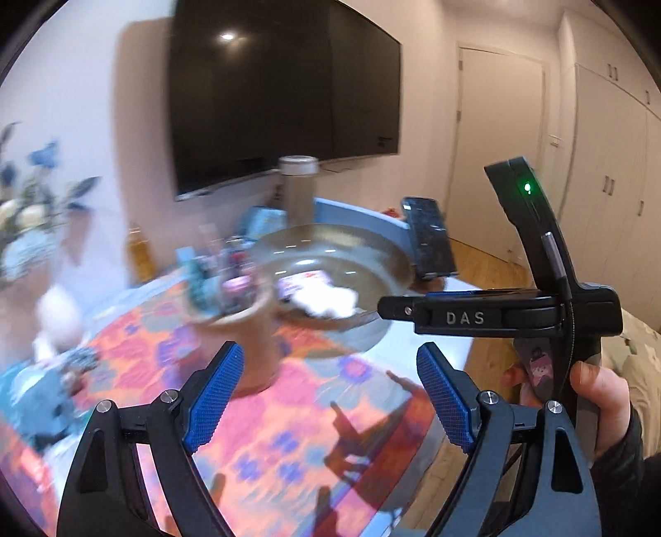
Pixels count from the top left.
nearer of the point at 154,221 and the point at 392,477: The point at 392,477.
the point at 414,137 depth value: 1.28 m.
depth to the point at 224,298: 0.21 m.
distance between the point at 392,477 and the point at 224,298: 0.23 m.
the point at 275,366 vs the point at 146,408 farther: The point at 275,366.
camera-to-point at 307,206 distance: 0.51 m.
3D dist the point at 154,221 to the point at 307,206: 0.33 m.
